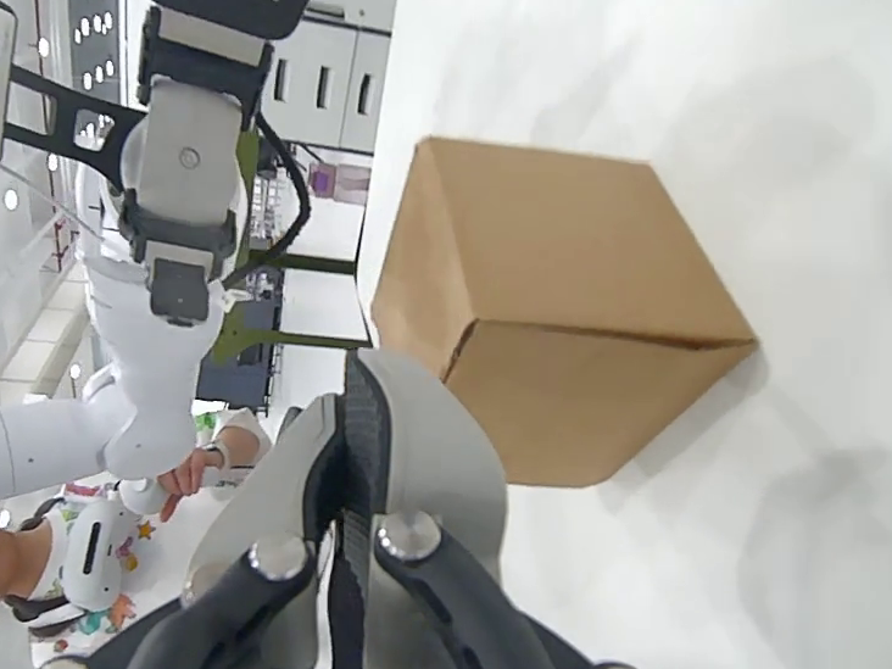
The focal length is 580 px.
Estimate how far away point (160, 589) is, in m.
0.845
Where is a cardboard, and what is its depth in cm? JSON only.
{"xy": [558, 293], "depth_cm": 14.7}
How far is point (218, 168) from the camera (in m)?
0.240
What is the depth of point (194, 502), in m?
0.916
